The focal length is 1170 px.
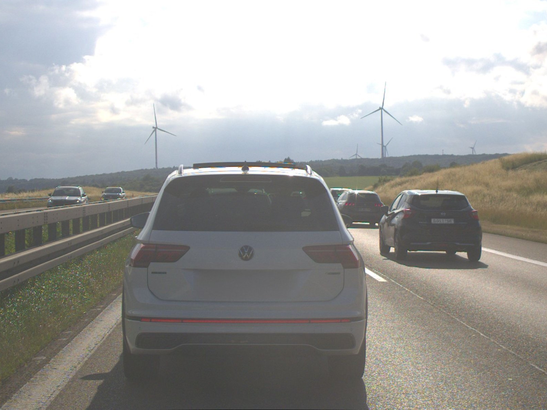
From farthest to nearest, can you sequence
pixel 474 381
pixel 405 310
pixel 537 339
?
pixel 405 310 > pixel 537 339 > pixel 474 381

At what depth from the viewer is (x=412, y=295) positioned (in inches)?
640

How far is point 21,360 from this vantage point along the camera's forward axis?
9723 millimetres

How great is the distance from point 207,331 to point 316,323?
0.74 meters

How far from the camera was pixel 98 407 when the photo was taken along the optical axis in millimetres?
7991

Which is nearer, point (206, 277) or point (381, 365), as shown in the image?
point (206, 277)

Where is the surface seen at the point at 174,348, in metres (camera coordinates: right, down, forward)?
(-0.67, 0.96, 7.84)

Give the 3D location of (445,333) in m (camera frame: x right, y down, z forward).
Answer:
(1.76, 1.31, 11.99)

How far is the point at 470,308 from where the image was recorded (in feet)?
48.2

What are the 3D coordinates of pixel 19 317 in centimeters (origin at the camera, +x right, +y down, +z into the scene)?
(-245, 108, 1126)

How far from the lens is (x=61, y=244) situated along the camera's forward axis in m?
16.2

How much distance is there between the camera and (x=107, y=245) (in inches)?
771

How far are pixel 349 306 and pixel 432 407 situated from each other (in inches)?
34.6

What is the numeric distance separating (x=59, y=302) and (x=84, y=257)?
431 centimetres

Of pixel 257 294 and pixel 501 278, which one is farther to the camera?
pixel 501 278

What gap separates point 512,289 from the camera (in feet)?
57.7

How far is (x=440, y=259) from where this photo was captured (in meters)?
24.6

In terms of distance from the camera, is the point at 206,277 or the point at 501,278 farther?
the point at 501,278

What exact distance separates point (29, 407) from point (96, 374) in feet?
4.08

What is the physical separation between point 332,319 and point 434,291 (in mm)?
9175

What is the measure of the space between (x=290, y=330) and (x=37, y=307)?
4.79 metres

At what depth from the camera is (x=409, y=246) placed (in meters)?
23.7

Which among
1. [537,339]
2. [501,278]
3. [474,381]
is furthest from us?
[501,278]
